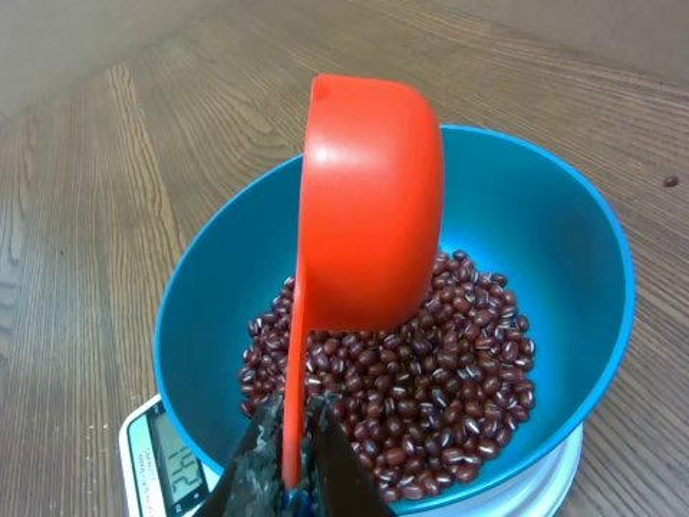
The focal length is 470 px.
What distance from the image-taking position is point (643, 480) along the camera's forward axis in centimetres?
19.5

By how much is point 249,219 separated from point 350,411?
10.1 centimetres

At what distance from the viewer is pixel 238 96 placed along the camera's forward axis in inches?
21.22

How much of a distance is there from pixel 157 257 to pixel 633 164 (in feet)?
1.146

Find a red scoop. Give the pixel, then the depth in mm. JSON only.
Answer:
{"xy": [371, 203], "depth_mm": 96}

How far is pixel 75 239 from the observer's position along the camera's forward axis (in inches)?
16.86

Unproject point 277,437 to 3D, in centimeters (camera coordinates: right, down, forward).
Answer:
(-1.1, 2.9, 7.5)

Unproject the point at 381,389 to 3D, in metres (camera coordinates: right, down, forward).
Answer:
(0.014, 0.052, 0.188)

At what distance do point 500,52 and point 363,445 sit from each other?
39.9cm

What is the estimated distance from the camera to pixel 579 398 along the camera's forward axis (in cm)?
13.4

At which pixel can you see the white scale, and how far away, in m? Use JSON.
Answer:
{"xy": [145, 432], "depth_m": 0.246}

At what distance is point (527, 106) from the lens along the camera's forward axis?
0.379 meters

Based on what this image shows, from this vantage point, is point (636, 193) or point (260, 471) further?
point (636, 193)

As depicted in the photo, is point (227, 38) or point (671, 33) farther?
point (227, 38)

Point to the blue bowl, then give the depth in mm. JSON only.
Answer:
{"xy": [569, 244], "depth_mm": 180}

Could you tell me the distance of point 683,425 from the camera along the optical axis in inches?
8.05

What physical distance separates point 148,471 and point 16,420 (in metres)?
0.139

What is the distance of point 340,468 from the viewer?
6.6cm

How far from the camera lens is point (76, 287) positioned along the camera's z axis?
377 millimetres

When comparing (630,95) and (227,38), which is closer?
(630,95)
